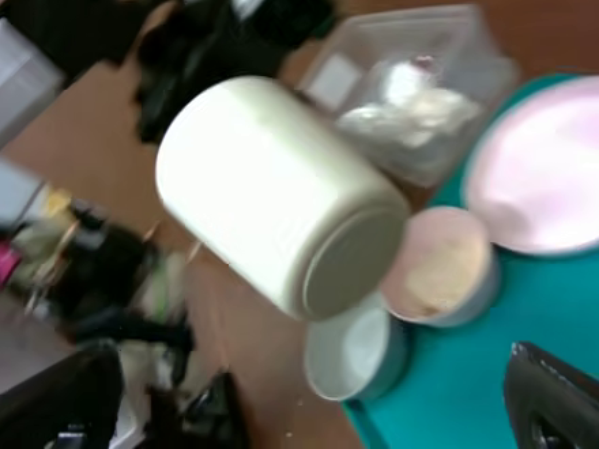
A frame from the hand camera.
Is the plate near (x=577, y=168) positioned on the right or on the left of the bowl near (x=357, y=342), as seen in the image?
Right
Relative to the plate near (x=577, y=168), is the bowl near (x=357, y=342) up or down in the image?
Down
